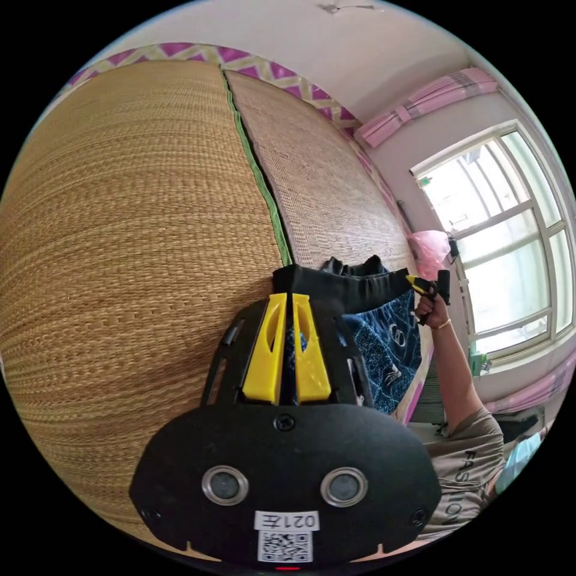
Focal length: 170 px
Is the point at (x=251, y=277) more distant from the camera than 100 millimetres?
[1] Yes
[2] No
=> 1
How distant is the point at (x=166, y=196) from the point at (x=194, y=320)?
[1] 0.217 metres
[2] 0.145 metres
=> 2
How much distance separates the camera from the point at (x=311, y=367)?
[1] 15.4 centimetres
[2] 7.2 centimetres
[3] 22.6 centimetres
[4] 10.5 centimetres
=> 2
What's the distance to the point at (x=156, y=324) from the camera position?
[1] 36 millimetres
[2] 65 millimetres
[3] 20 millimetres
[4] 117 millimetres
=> 4
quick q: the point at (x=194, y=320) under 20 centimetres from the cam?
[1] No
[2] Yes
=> 2
